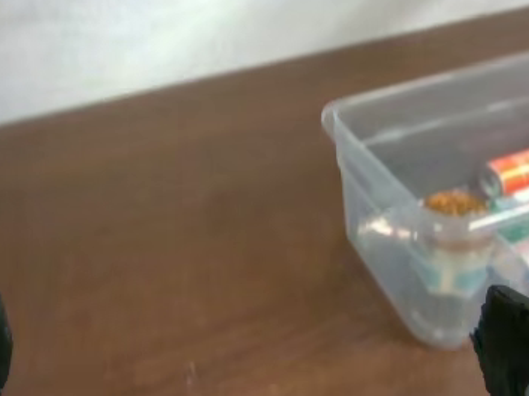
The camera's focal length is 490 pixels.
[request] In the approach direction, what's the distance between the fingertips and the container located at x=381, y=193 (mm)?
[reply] 135 mm.
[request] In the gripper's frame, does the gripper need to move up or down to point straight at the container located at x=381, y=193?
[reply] Move down.
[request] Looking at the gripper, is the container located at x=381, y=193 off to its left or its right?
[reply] It's right for the container located at x=381, y=193.
